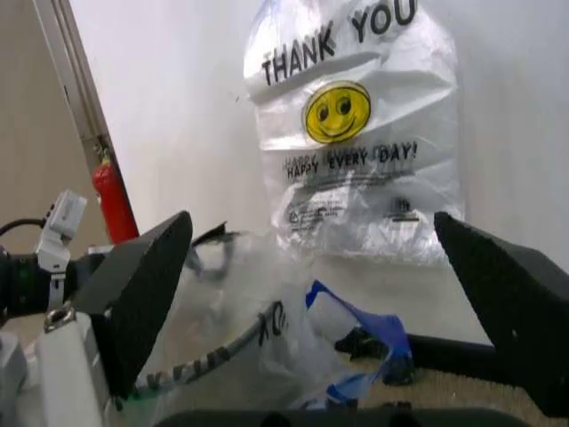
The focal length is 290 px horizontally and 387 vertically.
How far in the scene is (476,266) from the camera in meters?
0.095

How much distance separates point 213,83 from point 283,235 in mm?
303

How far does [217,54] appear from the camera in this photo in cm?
60.6

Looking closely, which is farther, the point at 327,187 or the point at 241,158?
the point at 241,158

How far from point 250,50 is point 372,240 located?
12.55 inches

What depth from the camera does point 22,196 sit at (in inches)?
73.49

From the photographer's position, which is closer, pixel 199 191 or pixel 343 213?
pixel 343 213

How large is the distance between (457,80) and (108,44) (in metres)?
0.865

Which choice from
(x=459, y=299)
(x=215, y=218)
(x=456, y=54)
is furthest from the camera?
(x=215, y=218)

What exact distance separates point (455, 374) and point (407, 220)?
10.12 inches

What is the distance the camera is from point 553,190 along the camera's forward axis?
0.376 meters

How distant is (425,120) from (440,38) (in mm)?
75

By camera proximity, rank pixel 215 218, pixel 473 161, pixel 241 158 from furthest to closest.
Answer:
pixel 215 218
pixel 241 158
pixel 473 161

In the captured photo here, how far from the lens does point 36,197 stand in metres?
1.918

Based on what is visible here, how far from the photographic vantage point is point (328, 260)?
1.958 feet

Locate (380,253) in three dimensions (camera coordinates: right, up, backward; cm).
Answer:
(15.0, -4.3, -44.2)

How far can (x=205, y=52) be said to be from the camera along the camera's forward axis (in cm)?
62.1

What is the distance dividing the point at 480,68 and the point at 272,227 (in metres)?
0.372

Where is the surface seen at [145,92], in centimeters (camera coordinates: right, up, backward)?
(-36.3, 24.5, -76.1)

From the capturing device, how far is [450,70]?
35.4 cm

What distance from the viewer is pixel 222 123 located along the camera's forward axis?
0.649 metres

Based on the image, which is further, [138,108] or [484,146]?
[138,108]

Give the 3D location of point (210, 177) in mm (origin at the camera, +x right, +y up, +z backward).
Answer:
(-178, 70, -716)
